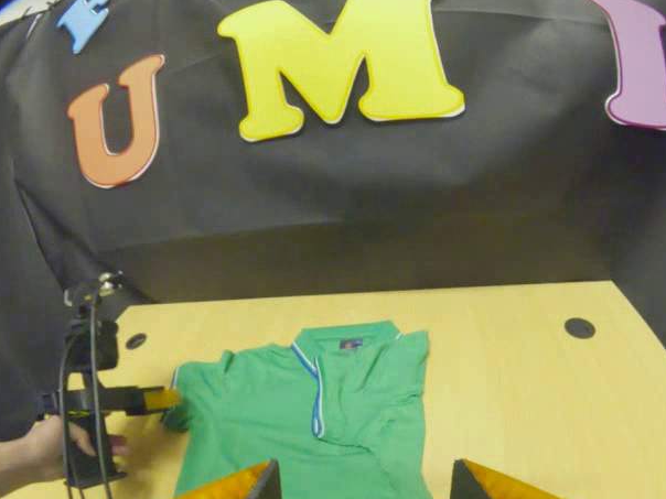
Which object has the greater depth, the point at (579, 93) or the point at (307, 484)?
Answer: the point at (579, 93)
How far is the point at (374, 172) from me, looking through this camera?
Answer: 528 mm
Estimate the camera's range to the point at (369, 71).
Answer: 453 mm
